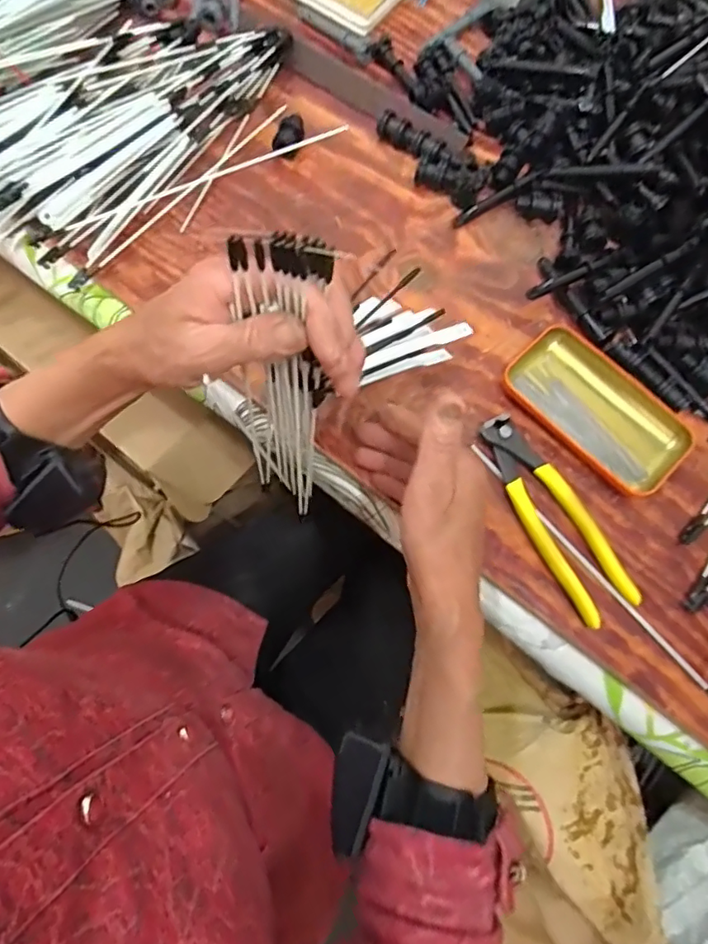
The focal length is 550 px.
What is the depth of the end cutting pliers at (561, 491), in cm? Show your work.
Edges: (504, 414), (628, 603)
Actual size parallel to the image plane ≈ 16.9 cm
Apparent size = sqrt((628 - 504)^2 + (603 - 414)^2) = 226 px
Distance from the camera = focal length * actual size / apparent size = 550 * 16.9 / 226 = 41.1 cm
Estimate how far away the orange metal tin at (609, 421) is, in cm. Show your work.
Edges: (526, 348), (673, 472)
Actual size parallel to the image plane ≈ 15.0 cm
Apparent size = sqrt((673 - 526)^2 + (472 - 348)^2) = 192 px
Distance from the camera = focal length * actual size / apparent size = 550 * 15.0 / 192 = 43.0 cm
